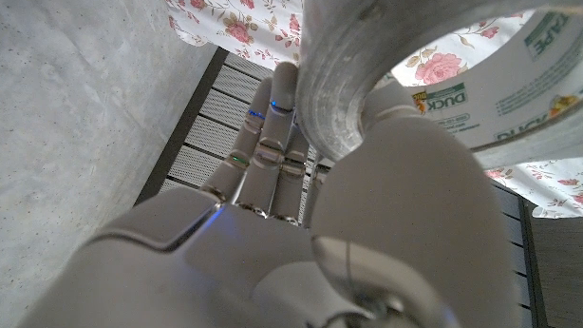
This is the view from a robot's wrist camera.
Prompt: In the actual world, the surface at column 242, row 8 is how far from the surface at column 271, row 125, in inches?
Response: Roughly 21.8 inches

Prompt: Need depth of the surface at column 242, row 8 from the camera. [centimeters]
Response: Roughly 54.4 centimeters

